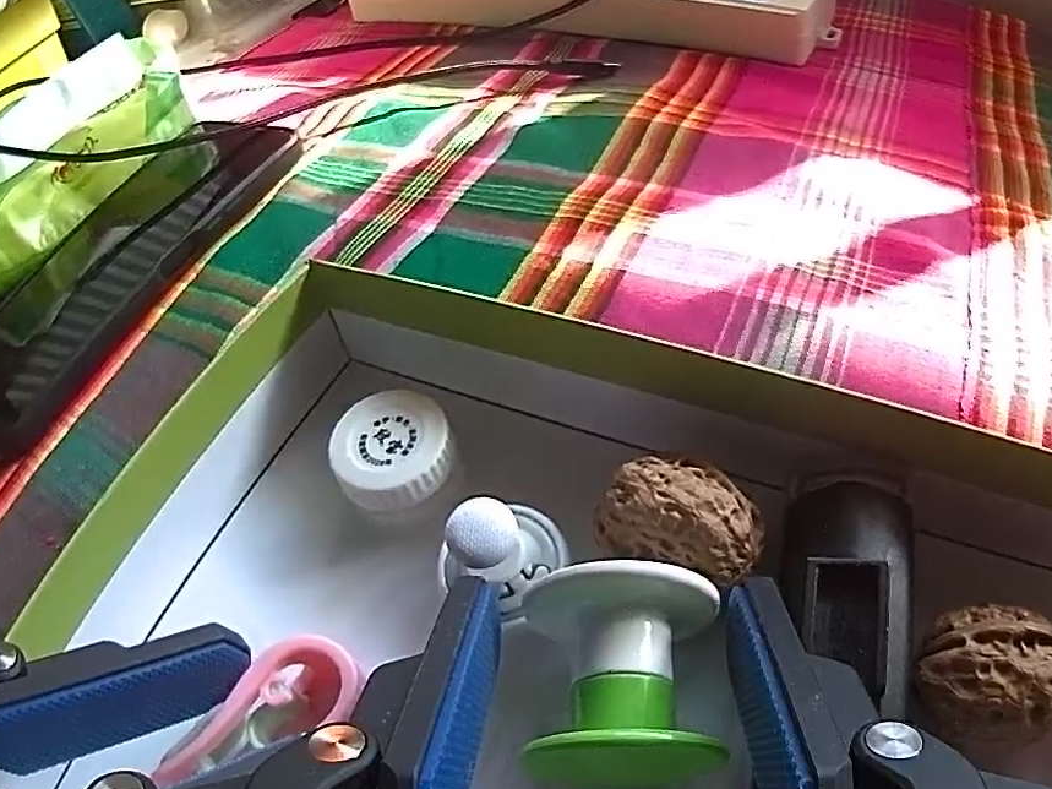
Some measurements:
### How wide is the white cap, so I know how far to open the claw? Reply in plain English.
The real-world width of the white cap is close to 2.8cm.

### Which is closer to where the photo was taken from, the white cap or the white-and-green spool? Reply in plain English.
Measured from the camera, the closer of the white cap and the white-and-green spool is the white-and-green spool.

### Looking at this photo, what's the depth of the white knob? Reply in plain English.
The camera's distance to the white knob comes out to 12.3cm.

